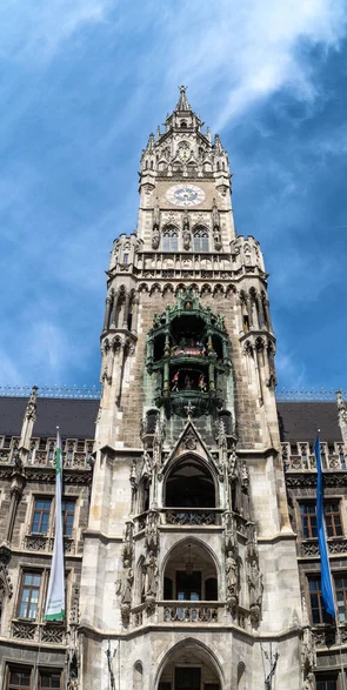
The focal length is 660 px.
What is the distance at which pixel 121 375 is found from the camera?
3052cm

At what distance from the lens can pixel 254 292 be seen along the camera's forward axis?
111 ft

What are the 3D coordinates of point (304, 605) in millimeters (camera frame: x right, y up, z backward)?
(4668, -9335, -23446)

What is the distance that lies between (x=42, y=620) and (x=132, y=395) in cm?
1009

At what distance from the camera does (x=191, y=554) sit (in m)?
24.9

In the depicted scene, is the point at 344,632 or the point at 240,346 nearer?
the point at 344,632

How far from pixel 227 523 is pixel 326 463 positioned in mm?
6765

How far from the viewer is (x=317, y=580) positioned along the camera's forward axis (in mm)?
25696

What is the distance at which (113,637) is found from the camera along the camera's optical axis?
22900 mm

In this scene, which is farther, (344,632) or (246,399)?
(246,399)

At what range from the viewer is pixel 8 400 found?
3685cm

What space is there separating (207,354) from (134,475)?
7079 mm

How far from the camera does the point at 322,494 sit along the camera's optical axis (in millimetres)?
27521

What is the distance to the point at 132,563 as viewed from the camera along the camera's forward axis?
2437cm

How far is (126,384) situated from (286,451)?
7861mm

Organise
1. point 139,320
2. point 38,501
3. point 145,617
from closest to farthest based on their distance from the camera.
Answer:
point 145,617, point 38,501, point 139,320

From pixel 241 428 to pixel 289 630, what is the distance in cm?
890

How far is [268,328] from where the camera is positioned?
32.7 metres

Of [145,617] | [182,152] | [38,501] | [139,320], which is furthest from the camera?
[182,152]

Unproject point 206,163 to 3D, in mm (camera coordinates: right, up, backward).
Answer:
(2344, 12894, -46644)

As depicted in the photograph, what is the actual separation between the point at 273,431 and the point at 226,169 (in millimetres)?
23400

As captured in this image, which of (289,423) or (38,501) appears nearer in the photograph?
(38,501)

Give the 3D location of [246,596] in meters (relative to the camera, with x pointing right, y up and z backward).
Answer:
(2.62, -9.03, -23.54)
